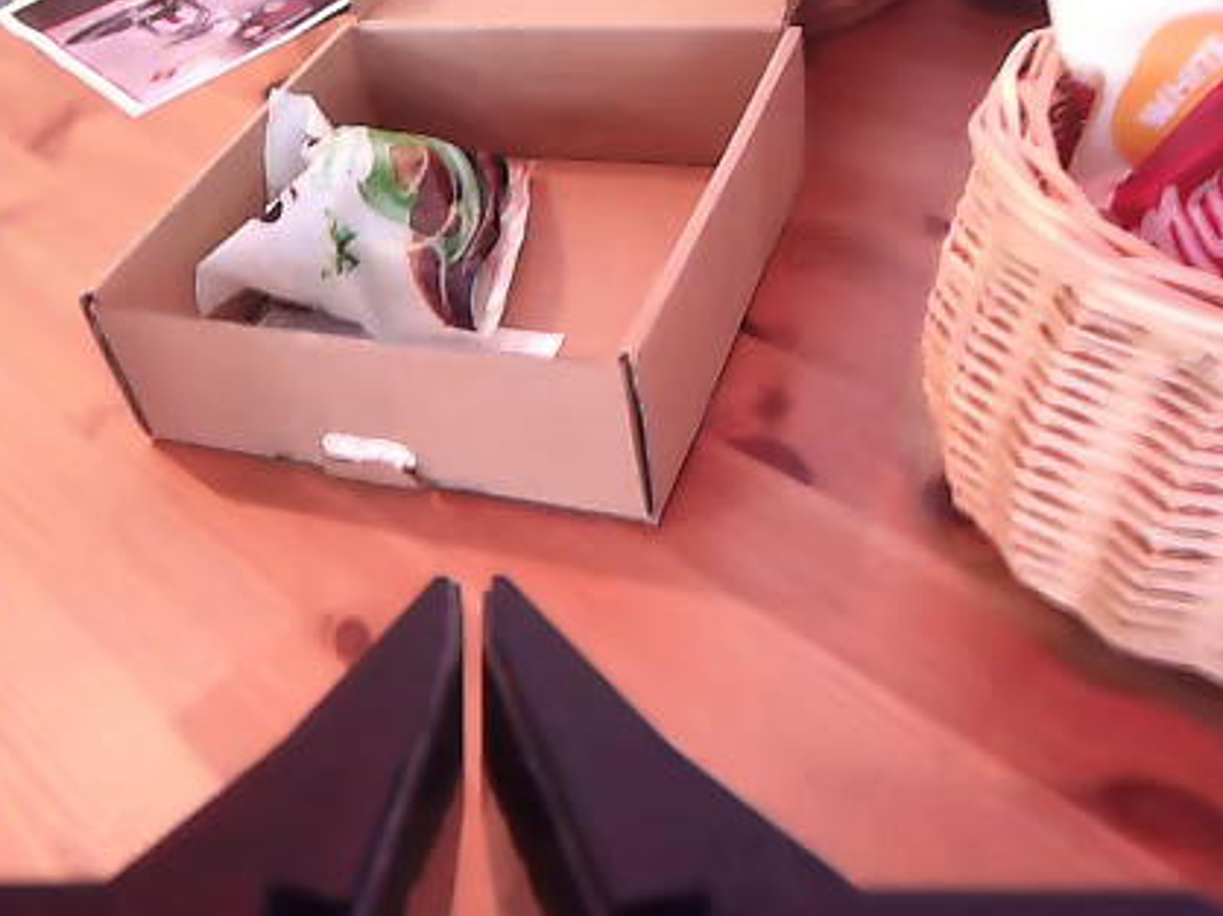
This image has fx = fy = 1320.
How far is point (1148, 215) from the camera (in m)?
0.295
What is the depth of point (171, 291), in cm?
45.8
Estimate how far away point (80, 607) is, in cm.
42.7
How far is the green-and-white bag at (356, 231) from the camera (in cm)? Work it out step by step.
Real size ≈ 9.1 cm
Edge pixels: (266, 207), (514, 274)
Apparent size = sqrt((514 - 266)^2 + (274 - 207)^2) = 257 px
Distance = focal length * real size / apparent size = 1320 * 9.1 / 257 = 46.7 cm
